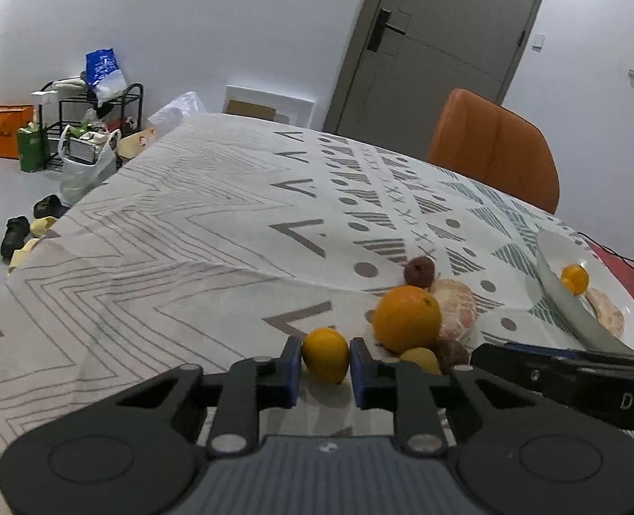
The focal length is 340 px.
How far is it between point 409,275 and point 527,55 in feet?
6.002

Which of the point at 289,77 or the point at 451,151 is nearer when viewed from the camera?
the point at 451,151

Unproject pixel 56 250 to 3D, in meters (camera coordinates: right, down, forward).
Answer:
(-0.172, -0.006, 0.172)

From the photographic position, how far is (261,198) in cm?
28.5

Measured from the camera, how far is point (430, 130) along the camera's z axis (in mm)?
1636

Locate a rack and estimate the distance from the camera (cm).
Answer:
[101, 114], 136.5 cm

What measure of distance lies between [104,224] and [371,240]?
20.8cm

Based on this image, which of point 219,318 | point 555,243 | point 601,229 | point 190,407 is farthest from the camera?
point 601,229

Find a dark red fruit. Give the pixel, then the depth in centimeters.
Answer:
[418, 271], 24.2 centimeters

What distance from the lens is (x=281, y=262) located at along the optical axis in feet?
0.741

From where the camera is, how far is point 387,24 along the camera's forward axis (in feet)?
4.298

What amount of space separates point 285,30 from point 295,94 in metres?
0.345

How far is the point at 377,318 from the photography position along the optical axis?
7.40 inches

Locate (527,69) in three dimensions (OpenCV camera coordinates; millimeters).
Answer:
(1088, -1003, 1292)

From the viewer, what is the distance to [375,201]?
13.48 inches

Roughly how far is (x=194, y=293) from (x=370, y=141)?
167.0cm

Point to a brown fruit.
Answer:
(452, 353)

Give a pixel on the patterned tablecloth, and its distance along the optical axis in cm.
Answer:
(196, 245), 21.6 cm

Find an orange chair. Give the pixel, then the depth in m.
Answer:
(495, 145), 0.780 m

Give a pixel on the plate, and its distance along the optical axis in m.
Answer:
(565, 299), 0.249 m

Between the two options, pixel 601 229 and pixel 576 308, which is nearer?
pixel 576 308

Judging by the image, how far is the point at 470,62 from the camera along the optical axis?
1397 mm

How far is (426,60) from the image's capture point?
4.627 feet
